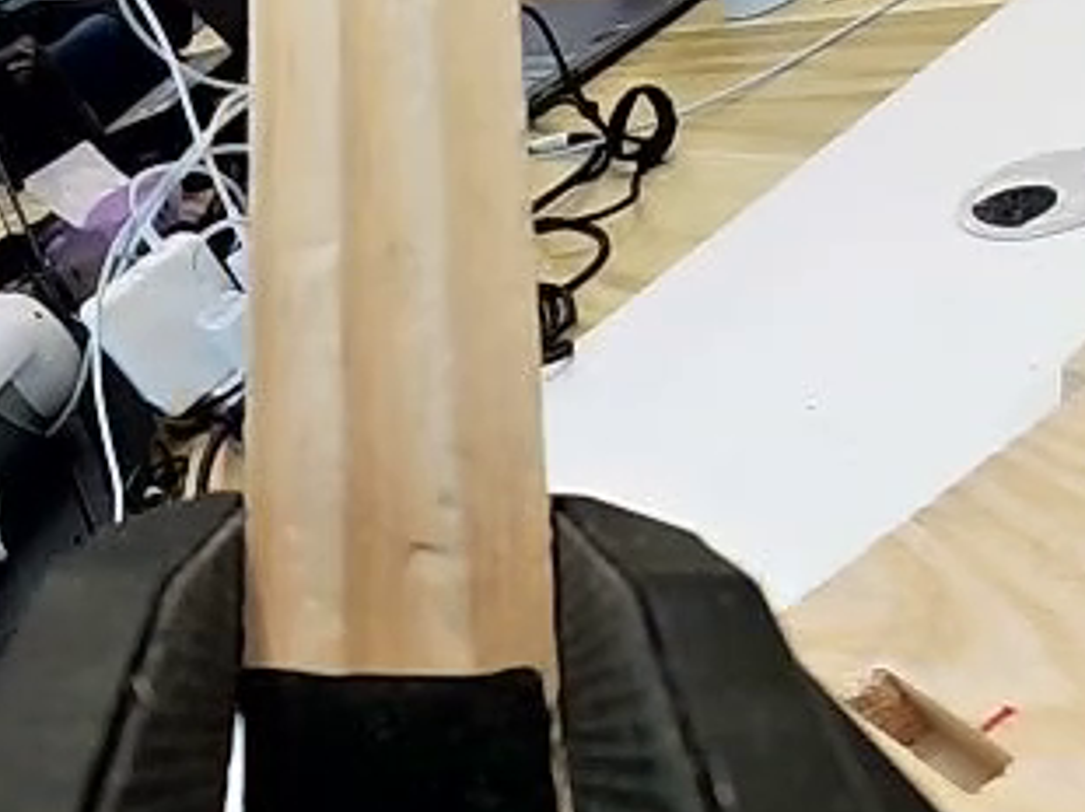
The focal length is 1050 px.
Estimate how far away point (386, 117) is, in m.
0.106
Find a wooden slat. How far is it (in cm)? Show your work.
Pixel: (397, 502)
Edges: (257, 156), (519, 150)
Size in pixels = √((519 − 257)² + (156 − 150)²) = 262 px
Real size ≈ 2.6 cm
Depth = focal length × real size / size in pixels = 1050 × 2.6 / 262 = 10.4 cm
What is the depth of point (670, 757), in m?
0.063
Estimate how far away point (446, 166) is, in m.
0.105
